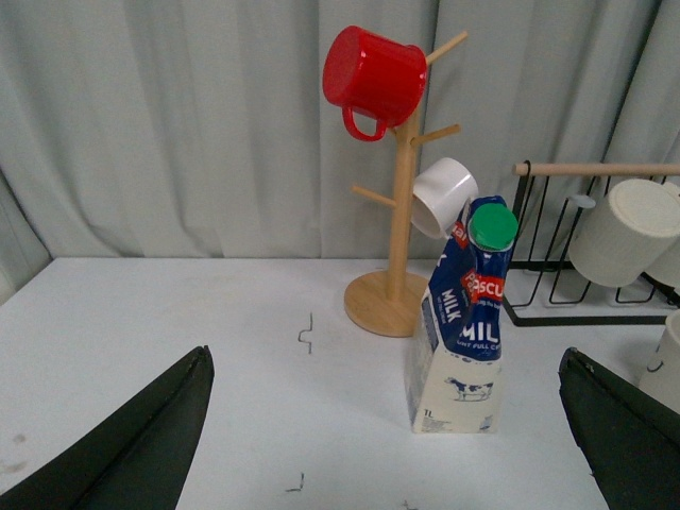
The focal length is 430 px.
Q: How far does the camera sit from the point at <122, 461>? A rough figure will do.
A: 66 millimeters
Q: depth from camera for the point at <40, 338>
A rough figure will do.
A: 483 millimeters
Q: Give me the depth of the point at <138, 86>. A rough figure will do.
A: 462 millimeters
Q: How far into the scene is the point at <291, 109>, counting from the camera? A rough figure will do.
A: 487 millimeters
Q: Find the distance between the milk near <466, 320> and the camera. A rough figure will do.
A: 297 millimeters
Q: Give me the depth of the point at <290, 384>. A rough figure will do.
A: 427 millimeters
